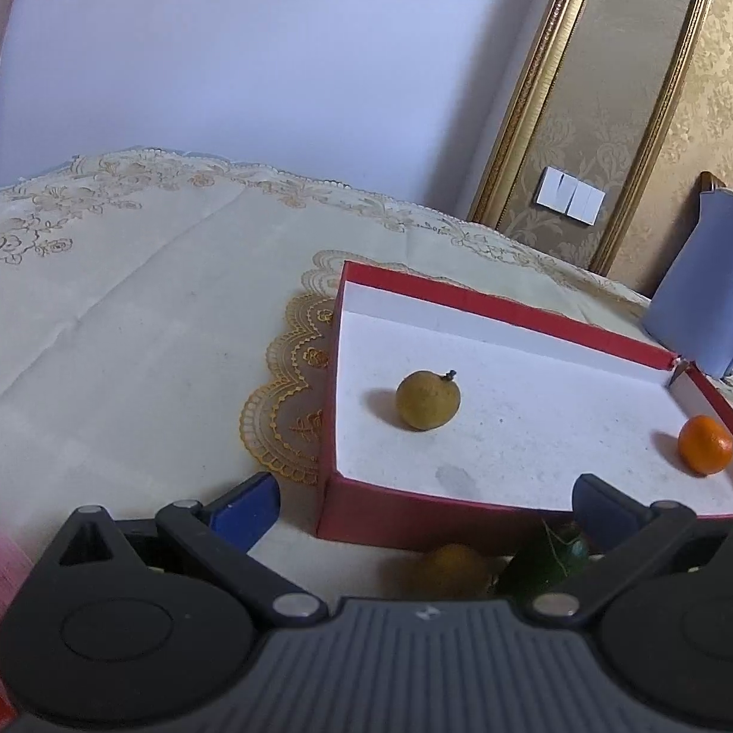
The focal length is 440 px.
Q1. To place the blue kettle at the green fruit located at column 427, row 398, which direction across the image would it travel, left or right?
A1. left

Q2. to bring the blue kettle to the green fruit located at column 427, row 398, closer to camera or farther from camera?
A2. closer

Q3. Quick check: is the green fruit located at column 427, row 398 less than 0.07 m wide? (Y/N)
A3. Y

